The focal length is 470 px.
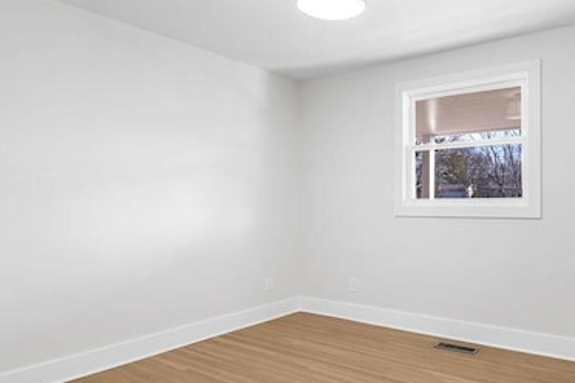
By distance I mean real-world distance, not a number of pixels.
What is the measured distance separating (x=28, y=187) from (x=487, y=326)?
11.7 feet

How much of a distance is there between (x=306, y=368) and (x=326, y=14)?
241 centimetres

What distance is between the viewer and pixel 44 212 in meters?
3.40

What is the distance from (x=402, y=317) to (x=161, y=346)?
2.12 m

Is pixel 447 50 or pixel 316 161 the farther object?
pixel 316 161

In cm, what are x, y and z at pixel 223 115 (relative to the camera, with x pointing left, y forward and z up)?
(57, 452, 71)

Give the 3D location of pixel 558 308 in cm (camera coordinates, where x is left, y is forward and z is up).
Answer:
(-210, 331, -91)

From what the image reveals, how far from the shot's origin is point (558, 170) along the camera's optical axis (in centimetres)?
336

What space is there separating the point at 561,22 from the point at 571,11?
7.9 inches

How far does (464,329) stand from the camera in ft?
12.6

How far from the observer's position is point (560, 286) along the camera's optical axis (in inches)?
131

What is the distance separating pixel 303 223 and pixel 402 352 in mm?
2005

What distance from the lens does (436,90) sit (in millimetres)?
4170

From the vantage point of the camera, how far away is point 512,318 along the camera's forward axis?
11.7 ft

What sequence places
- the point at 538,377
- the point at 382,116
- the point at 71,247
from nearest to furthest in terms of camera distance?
the point at 538,377 < the point at 71,247 < the point at 382,116

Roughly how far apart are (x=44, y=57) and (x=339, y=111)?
2614mm

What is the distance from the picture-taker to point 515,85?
12.2 feet

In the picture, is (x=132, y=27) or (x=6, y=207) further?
(x=132, y=27)

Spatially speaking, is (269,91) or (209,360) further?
(269,91)

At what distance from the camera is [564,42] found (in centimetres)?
333

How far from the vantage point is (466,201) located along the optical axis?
3971mm

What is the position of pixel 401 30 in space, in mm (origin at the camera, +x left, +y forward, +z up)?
(-906, 3606, 1273)

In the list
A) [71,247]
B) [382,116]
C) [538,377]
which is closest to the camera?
[538,377]
